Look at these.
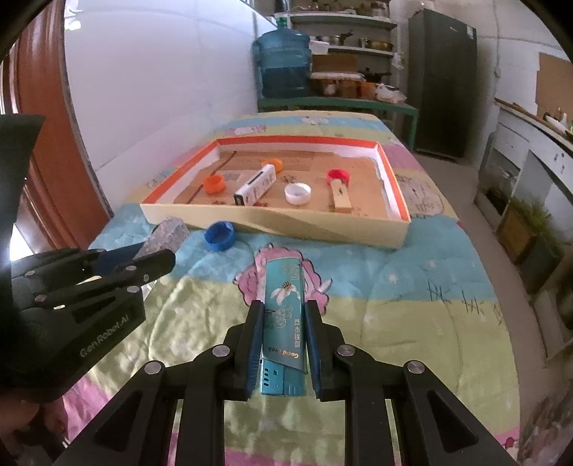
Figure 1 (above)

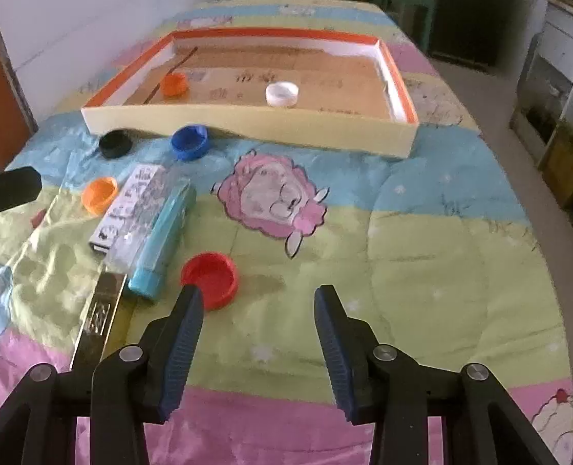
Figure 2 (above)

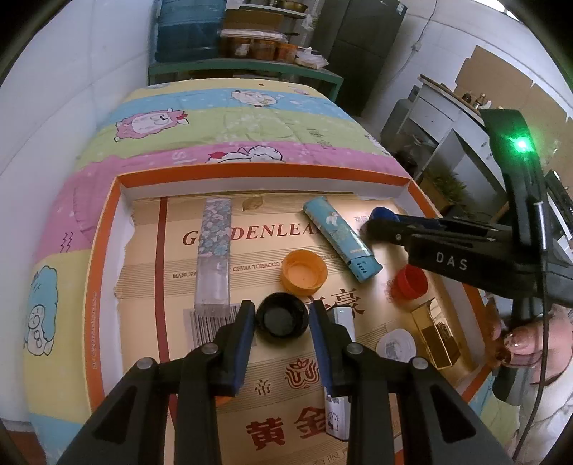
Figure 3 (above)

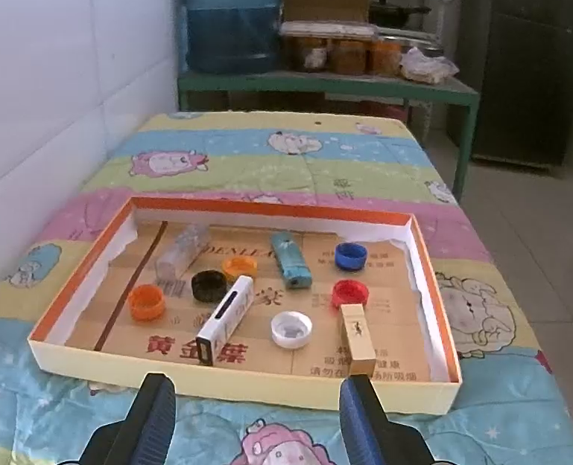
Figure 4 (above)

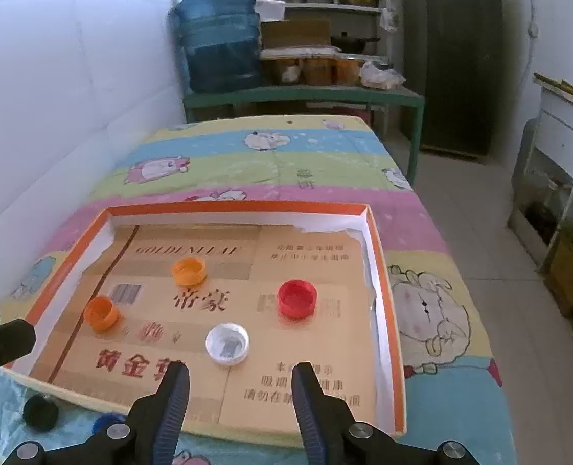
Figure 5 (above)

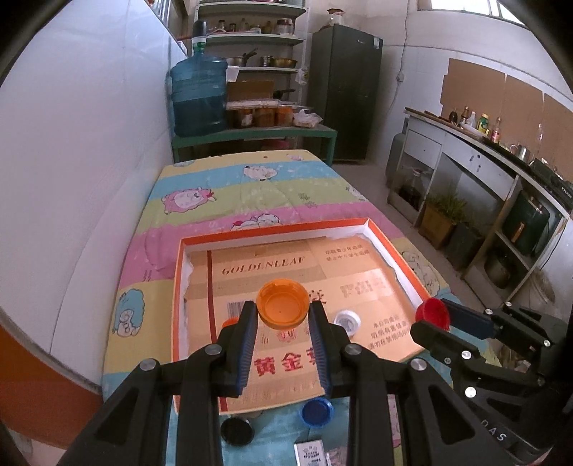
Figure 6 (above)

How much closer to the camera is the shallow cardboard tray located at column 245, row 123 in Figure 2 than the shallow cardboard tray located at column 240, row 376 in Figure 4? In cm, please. 4.0 cm.
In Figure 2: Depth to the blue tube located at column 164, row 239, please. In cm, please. About 16.9 cm.
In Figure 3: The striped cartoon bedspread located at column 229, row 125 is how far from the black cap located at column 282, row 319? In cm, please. About 25.8 cm.
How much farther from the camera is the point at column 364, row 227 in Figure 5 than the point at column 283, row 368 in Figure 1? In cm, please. 22.0 cm.
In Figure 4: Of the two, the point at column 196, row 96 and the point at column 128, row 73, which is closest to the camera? The point at column 128, row 73.
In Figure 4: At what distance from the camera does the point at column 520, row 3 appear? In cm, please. About 173.6 cm.
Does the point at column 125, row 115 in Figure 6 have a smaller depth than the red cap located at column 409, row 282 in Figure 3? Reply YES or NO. NO.
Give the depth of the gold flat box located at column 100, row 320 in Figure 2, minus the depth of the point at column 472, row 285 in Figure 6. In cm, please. -79.9 cm.
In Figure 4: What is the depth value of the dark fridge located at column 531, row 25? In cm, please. About 179.0 cm.
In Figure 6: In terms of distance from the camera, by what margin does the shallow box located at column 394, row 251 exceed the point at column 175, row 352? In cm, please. About 12.3 cm.
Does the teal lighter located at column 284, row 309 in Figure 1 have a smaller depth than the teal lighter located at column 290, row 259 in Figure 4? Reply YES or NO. YES.
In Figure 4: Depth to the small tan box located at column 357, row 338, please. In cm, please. About 32.5 cm.
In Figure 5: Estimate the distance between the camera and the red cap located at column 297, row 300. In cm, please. About 24.6 cm.
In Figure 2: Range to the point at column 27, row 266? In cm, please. About 16.8 cm.
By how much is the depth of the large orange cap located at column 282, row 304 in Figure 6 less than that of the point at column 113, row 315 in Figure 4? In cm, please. 23.3 cm.
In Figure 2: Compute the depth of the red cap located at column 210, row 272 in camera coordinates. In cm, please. About 17.2 cm.
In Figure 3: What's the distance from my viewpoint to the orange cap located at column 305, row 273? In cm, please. About 14.5 cm.
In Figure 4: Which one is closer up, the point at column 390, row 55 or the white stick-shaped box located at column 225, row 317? The white stick-shaped box located at column 225, row 317.
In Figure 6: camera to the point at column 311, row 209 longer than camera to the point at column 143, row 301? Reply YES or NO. YES.
